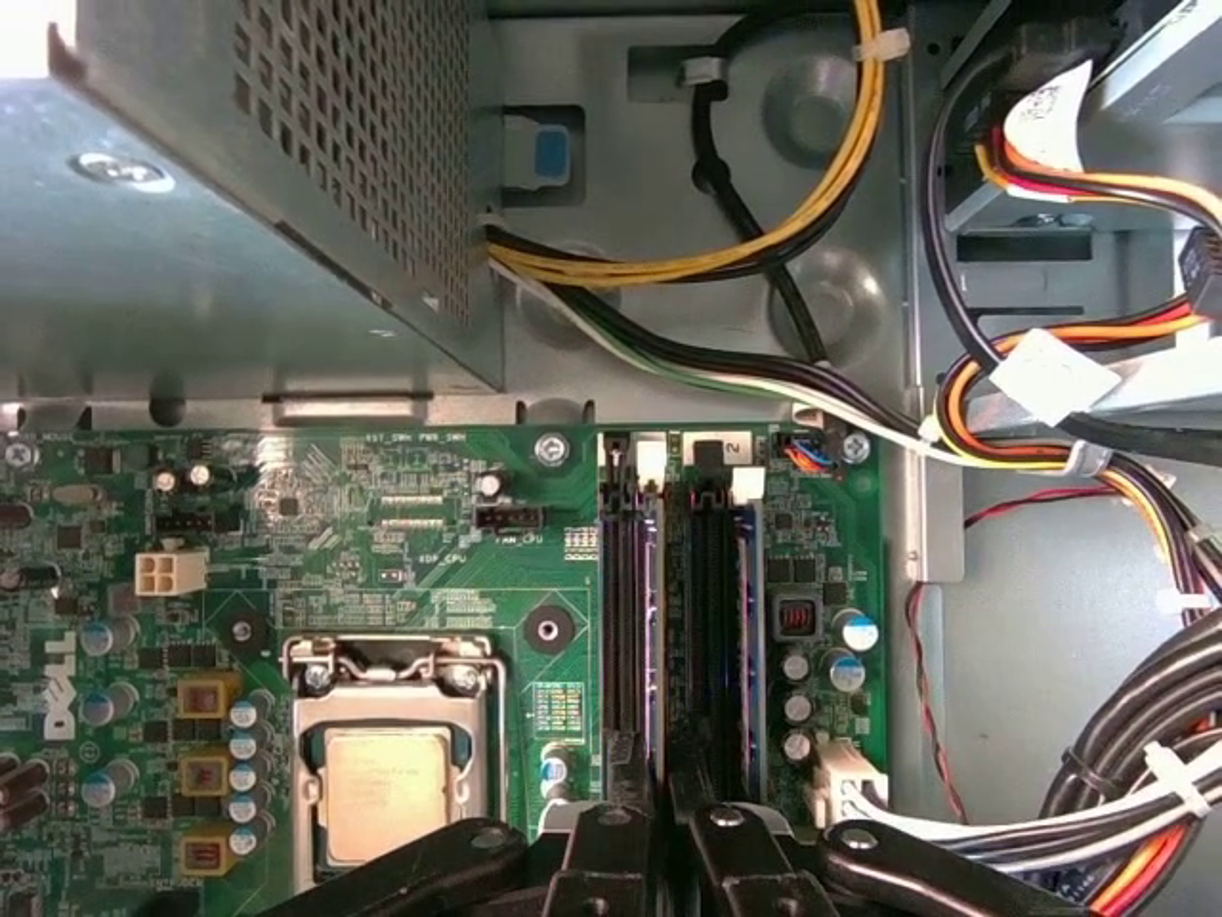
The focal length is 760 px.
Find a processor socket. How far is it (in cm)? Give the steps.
Pixel: (394, 782)
Endpoints: (292, 764), (507, 753)
Apparent size = sqrt((507 - 292)^2 + (764 - 753)^2) = 215 px
Real size ≈ 5.1 cm
Distance from the camera = focal length * real size / apparent size = 760 * 5.1 / 215 = 18.0 cm
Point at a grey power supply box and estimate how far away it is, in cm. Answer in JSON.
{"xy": [230, 191], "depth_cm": 6.1}
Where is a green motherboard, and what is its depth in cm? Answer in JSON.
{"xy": [382, 514], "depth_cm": 18.4}
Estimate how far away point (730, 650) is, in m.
0.17
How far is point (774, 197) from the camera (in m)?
0.19
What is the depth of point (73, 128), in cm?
4.9
